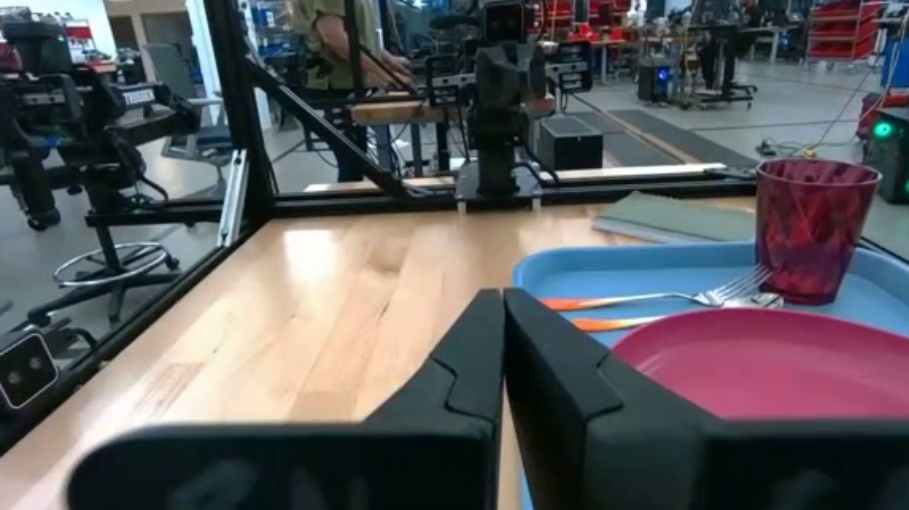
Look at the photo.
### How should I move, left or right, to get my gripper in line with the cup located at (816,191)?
Right.

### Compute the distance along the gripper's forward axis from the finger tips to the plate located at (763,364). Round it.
Roughly 21 cm.

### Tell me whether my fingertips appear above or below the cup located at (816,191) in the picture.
Below.

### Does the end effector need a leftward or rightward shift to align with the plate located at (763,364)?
Right.

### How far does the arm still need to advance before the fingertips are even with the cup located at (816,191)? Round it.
Roughly 31 cm.

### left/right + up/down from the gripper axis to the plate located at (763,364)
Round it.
20 cm to the right and 16 cm down.

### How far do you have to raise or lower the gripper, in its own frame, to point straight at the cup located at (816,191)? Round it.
7 cm down.

